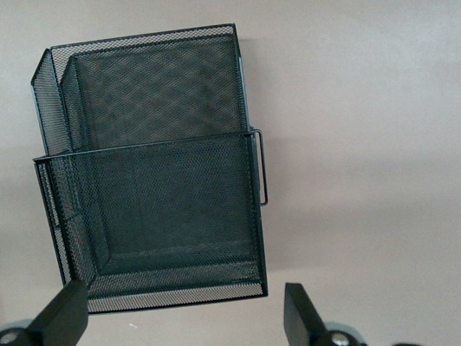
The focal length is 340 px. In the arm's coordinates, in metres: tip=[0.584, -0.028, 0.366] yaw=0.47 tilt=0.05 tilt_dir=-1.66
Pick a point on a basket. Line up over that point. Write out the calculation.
Basket: at (148, 172)
Where the gripper would land: (207, 171)
Gap right in the picture: about -0.091 m
Gap up in the picture: about -0.001 m
Picture right, in the arm's axes = (cos(yaw), sin(yaw)) = (cos(0.47), sin(0.47)) = (0.892, 0.453)
Picture up, in the arm's axes = (-sin(yaw), cos(yaw)) = (-0.453, 0.892)
Move = gap right * picture right + gap up * picture up = -0.091 * (0.892, 0.453) + (-0.001) * (-0.453, 0.892) = (-0.081, -0.042) m
New position = tip + move = (0.584, -0.028) + (-0.081, -0.042) = (0.503, -0.070) m
Distance to move = sqrt((-0.081)^2 + (-0.042)^2) = 0.091 m
Lined up before moving (within 0.02 m)? 0.091 >= 0.02, so no
